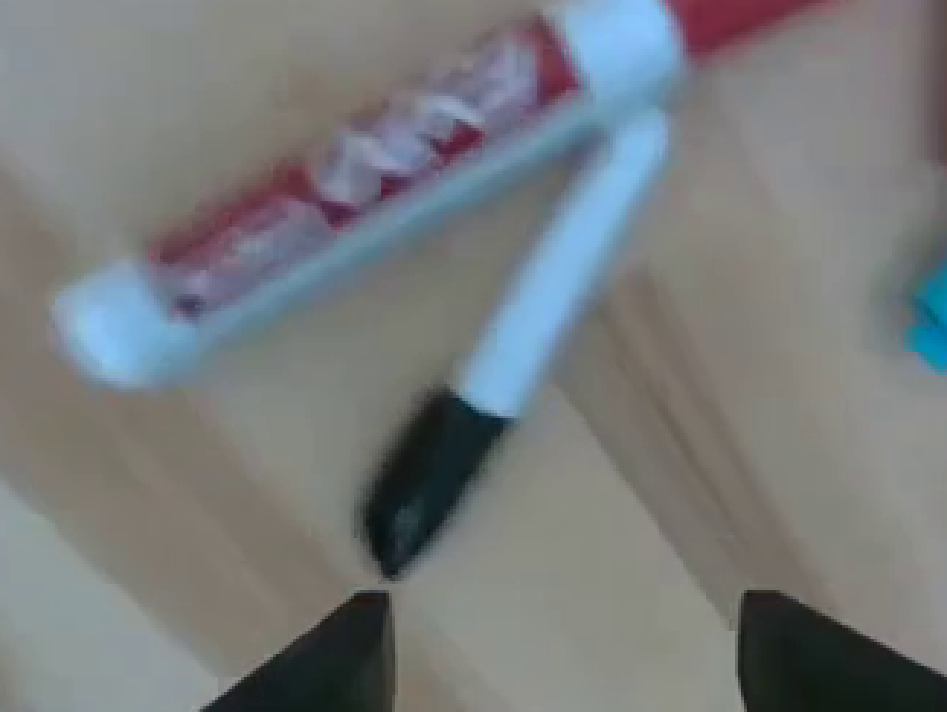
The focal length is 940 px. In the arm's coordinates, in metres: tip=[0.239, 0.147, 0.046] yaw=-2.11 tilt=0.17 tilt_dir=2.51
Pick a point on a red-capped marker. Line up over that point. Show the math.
Red-capped marker: pixel (419, 149)
Where the gripper would land: (544, 398)
Offset right in the picture ≈ -0.019 m
Offset up in the picture ≈ 0.045 m
Picture right, in the arm's axes = (cos(yaw), sin(yaw)) = (cos(-2.11), sin(-2.11)) = (-0.513, -0.858)
Picture up, in the arm's axes = (-sin(yaw), cos(yaw)) = (0.858, -0.513)
Move = offset right × picture right + offset up × picture up = -0.019 × (-0.513, -0.858) + 0.045 × (0.858, -0.513) = (0.048, -0.007) m
Goal = tip + move = (0.239, 0.147) + (0.048, -0.007) = (0.287, 0.140) m
Length of the move = √(0.048² + (-0.007)²) = 0.049 m
Lined up before moving (within 0.02 m)? 0.049 ≥ 0.02, so no
